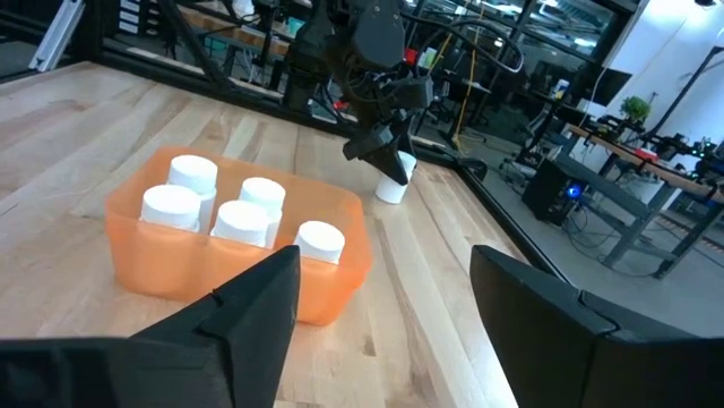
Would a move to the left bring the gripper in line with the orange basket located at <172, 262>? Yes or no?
Yes.
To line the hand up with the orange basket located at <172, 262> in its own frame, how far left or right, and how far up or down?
Aligning the claw with the orange basket located at <172, 262> in the gripper frame takes 13 centimetres to the left and 7 centimetres down.
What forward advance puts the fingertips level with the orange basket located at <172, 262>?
Measured along the approach axis, the fingertips are short of the orange basket located at <172, 262> by 12 centimetres.
